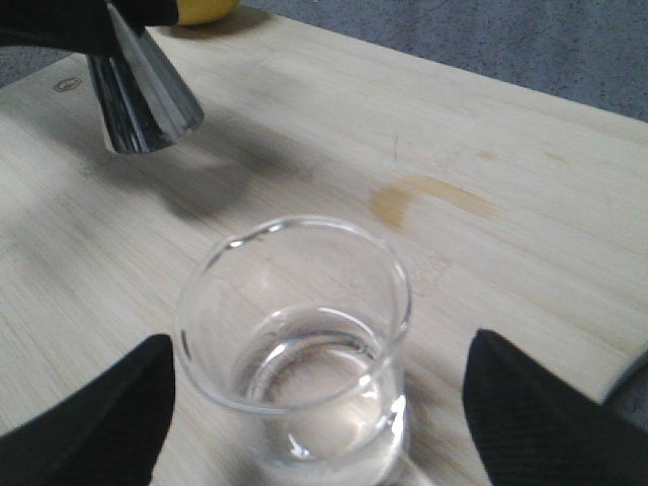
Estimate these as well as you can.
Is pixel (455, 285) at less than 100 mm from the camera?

no

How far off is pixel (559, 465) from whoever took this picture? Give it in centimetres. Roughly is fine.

~8 cm

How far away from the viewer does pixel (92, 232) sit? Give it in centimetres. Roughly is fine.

~22 cm

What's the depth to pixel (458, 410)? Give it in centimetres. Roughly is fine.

~14 cm

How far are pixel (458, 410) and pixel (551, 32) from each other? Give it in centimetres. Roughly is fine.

~28 cm

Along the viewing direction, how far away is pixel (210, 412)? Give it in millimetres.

~149 mm

